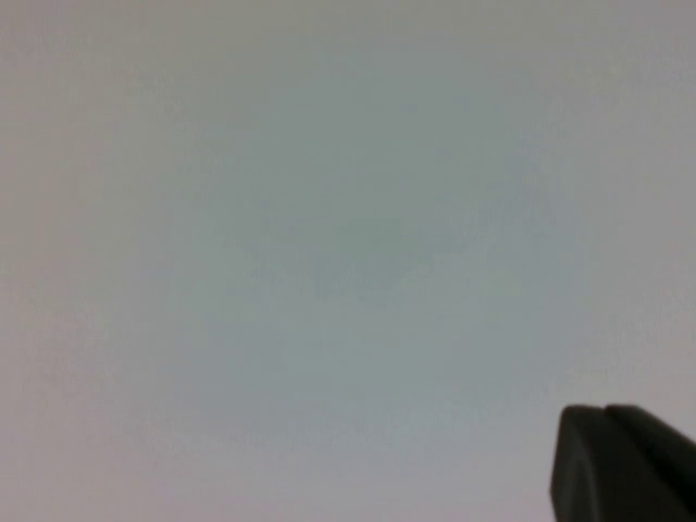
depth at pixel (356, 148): 34.7cm
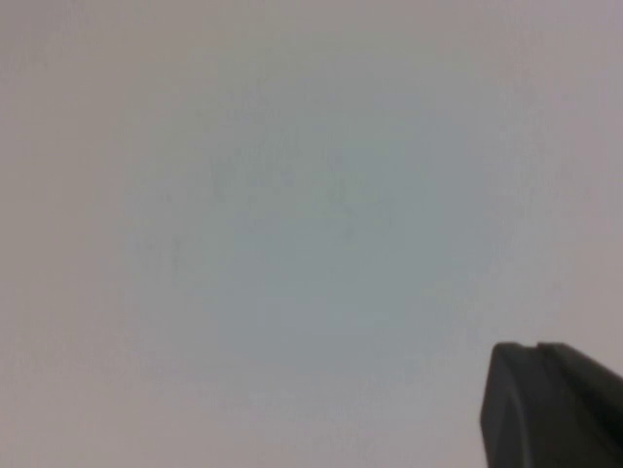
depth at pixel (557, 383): 9.2cm
